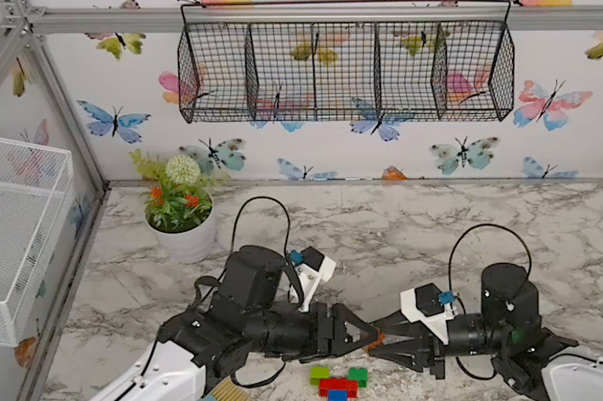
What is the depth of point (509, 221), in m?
1.174
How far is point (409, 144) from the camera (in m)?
1.201
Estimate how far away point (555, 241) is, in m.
1.134
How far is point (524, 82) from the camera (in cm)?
109.0
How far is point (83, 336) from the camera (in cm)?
99.4
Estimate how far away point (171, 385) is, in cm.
52.5
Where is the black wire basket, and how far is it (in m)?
(360, 58), 0.991 m
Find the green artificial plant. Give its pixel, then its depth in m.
(178, 197), 0.993 m
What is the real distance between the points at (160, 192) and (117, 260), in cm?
22.2
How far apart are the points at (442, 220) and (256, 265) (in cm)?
65.1
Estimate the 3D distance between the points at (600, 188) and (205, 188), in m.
0.862
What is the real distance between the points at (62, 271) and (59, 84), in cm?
37.6
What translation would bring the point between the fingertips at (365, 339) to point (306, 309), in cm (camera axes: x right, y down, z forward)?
-7.8, -4.6, -4.7
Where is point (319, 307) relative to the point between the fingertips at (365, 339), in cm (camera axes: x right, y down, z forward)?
-6.2, -5.3, -7.6
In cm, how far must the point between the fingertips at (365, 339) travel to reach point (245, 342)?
20.0
